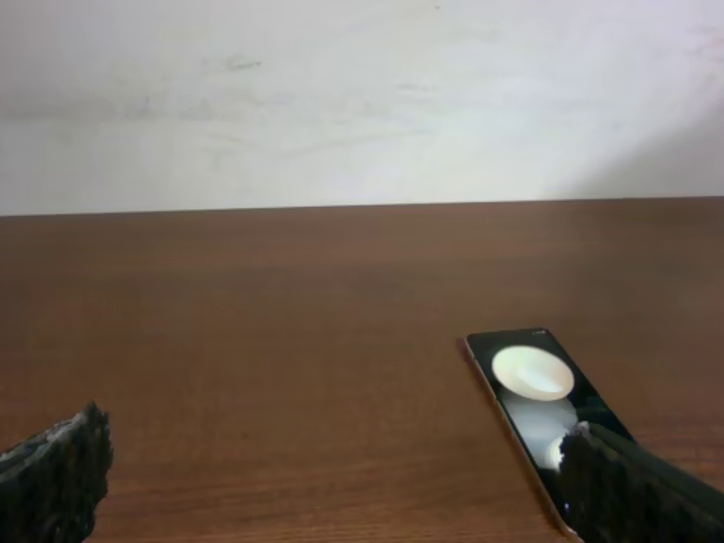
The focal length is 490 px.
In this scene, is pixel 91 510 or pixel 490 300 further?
pixel 490 300

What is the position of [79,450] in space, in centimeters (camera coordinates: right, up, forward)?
(-4.9, -3.1, 8.2)

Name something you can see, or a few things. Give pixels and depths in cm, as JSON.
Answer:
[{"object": "pale wall", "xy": [346, 91], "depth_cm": 55.5}]

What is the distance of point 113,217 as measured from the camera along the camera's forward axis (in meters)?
0.574

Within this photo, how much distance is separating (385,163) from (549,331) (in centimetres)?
30.3

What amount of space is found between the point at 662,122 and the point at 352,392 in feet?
1.795

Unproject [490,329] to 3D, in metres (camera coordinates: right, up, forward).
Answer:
(0.105, -0.047, 0.404)

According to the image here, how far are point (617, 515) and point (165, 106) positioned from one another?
0.572 meters

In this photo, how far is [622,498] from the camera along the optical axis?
0.083 metres

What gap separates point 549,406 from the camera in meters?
0.325

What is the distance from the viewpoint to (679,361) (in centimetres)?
37.8

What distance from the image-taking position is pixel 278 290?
1.470 feet

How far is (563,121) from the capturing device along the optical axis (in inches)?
23.77

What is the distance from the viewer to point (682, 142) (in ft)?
2.087

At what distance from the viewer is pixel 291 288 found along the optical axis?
0.449 metres

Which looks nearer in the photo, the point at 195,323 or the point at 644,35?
the point at 195,323

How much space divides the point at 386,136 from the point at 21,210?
1.474 feet

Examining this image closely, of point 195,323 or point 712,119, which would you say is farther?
point 712,119
